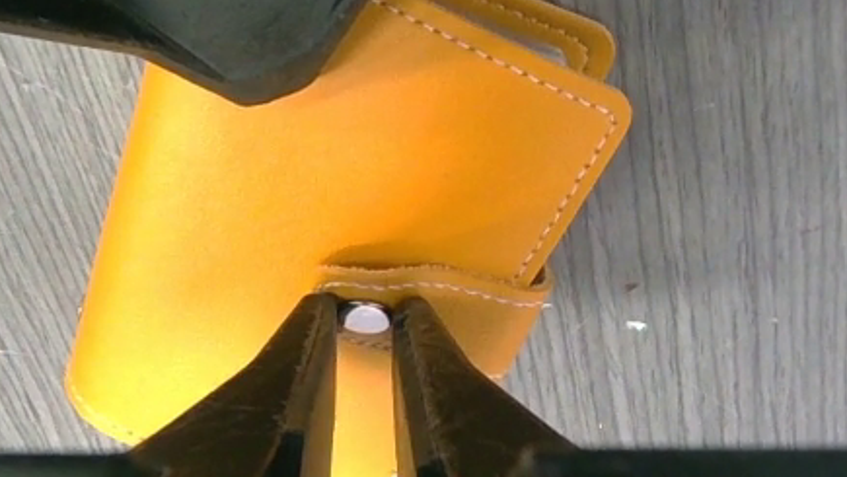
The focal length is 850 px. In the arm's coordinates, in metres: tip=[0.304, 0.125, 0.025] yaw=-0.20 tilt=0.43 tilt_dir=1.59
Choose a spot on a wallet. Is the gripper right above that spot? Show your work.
Wallet: at (384, 187)
Where the gripper would land: (360, 295)
Error right in the picture: about 0.005 m
Error up in the picture: about 0.022 m
Picture right, in the arm's axes = (cos(yaw), sin(yaw)) = (cos(-0.20), sin(-0.20)) = (0.980, -0.199)
Picture up, in the arm's axes = (-sin(yaw), cos(yaw)) = (0.199, 0.980)
Move = error right * picture right + error up * picture up = 0.005 * (0.980, -0.199) + 0.022 * (0.199, 0.980) = (0.009, 0.021) m
Goal = tip + move = (0.304, 0.125) + (0.009, 0.021) = (0.313, 0.146) m
Distance to move = sqrt(0.009^2 + 0.021^2) = 0.023 m
Lined up (within 0.02 m)? 0.023 >= 0.02, so no
